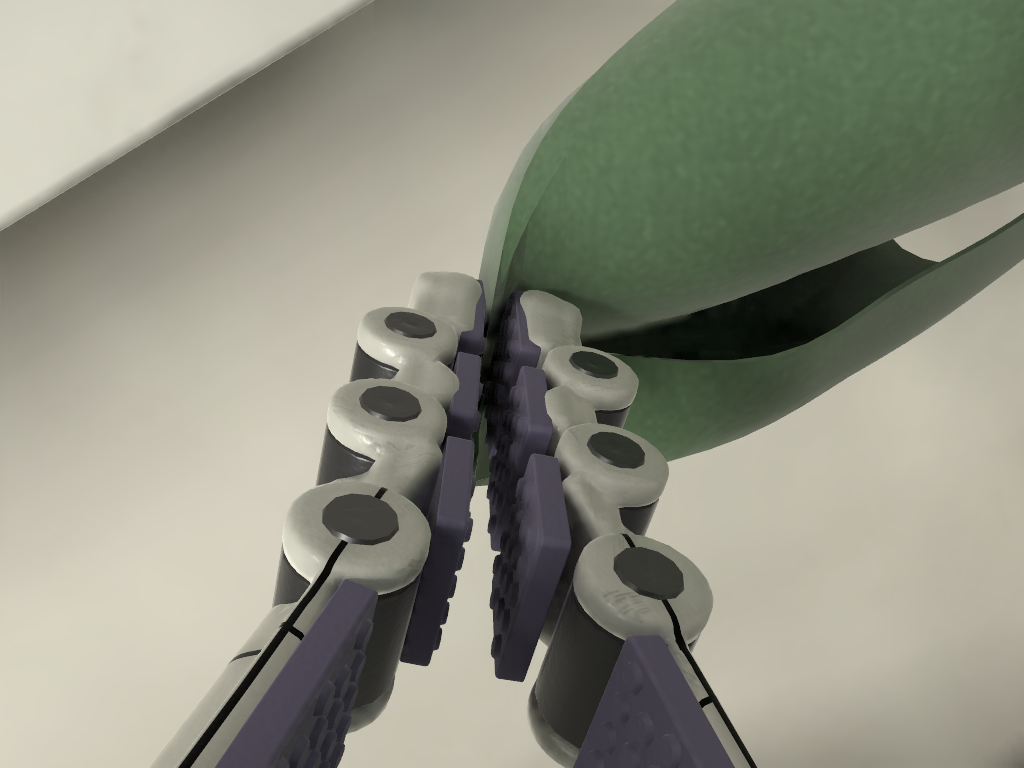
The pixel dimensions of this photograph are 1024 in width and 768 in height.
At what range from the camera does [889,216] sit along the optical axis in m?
0.166

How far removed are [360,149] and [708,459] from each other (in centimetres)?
23.7

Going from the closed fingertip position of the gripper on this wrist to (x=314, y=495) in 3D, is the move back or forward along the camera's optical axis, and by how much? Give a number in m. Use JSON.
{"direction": "back", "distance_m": 0.057}

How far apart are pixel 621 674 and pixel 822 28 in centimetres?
11.9

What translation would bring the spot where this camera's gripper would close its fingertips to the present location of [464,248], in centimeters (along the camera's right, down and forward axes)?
(-1.5, -5.6, 22.2)

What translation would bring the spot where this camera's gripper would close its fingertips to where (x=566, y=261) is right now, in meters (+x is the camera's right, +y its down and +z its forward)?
(0.014, -0.022, 0.010)

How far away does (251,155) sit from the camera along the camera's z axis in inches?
12.95

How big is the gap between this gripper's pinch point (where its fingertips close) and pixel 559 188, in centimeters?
3.6

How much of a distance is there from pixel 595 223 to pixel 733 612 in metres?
0.404

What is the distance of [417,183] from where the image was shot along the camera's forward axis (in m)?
0.354

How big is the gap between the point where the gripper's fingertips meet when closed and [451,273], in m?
0.021

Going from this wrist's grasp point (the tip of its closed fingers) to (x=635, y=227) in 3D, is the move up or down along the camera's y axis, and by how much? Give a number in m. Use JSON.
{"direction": "up", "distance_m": 0.027}

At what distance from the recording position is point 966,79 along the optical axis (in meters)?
0.153

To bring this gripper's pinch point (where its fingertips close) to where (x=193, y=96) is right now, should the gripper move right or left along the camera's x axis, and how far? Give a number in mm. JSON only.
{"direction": "left", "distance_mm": 59}

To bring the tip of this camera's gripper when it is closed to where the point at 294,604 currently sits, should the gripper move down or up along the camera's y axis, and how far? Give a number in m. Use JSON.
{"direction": "down", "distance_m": 0.022}

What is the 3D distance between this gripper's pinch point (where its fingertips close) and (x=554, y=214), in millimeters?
32

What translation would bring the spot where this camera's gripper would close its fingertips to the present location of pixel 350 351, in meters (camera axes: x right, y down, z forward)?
(-0.063, -0.013, 0.222)

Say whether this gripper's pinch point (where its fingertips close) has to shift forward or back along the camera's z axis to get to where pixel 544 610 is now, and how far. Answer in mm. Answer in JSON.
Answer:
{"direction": "back", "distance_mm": 47}

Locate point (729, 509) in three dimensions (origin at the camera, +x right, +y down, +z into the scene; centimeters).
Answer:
(11.6, 6.7, 47.9)

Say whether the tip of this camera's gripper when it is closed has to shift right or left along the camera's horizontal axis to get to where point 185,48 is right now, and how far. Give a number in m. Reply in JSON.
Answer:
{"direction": "left", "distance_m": 0.059}
